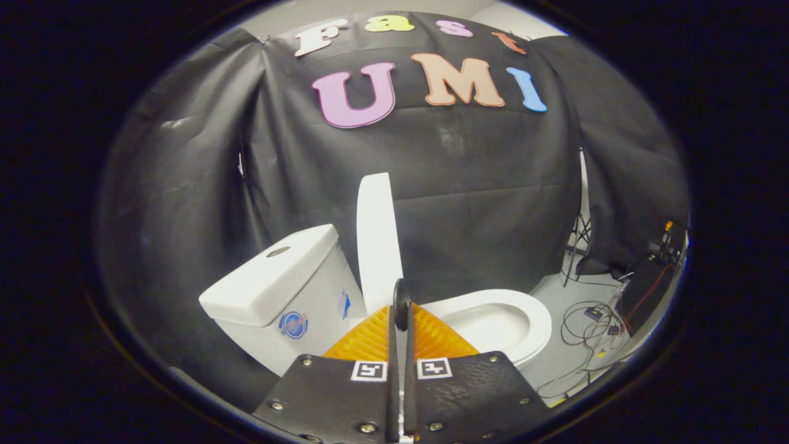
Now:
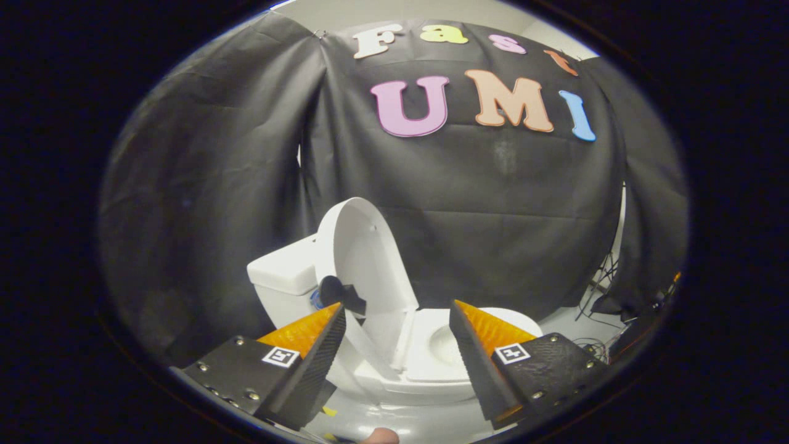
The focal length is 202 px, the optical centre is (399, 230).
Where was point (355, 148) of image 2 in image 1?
[300, 147]
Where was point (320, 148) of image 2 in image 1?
[262, 153]
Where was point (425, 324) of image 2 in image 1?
hidden
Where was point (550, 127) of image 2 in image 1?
[501, 101]
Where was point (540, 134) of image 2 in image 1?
[492, 109]
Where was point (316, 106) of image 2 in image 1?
[254, 110]
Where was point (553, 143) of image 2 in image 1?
[506, 117]
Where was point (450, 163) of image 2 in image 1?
[403, 147]
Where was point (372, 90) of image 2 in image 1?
[314, 85]
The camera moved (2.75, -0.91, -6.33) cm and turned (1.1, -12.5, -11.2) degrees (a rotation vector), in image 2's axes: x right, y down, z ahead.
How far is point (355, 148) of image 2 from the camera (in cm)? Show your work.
In image 1: (300, 147)
Lens distortion: too large to triangulate
Depth by eye ≈ 77.3 cm
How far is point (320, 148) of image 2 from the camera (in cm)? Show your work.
In image 1: (262, 153)
Lens distortion: too large to triangulate
Depth by eye ≈ 72.2 cm
